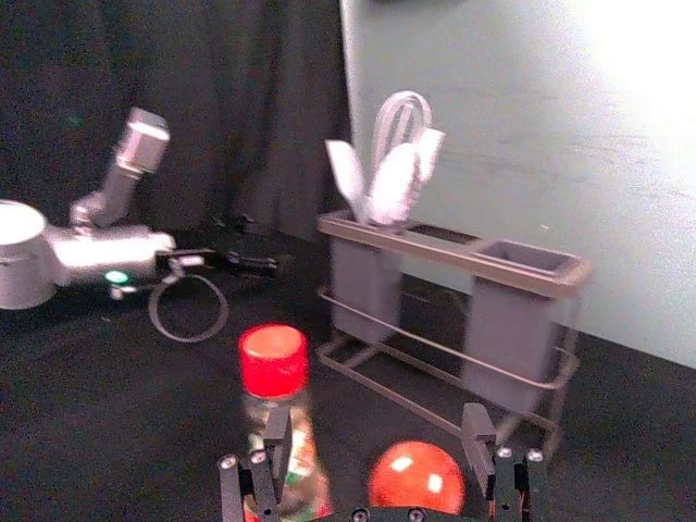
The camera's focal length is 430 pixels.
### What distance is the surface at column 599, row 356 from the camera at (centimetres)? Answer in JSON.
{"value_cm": 48.3}

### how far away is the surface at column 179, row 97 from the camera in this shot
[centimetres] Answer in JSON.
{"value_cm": 82.5}

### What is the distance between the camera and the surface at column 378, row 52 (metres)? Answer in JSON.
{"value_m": 0.962}

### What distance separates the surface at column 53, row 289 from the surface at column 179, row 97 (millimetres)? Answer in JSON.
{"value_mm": 537}

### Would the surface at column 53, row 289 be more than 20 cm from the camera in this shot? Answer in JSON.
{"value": true}

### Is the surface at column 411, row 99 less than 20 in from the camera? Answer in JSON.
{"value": true}

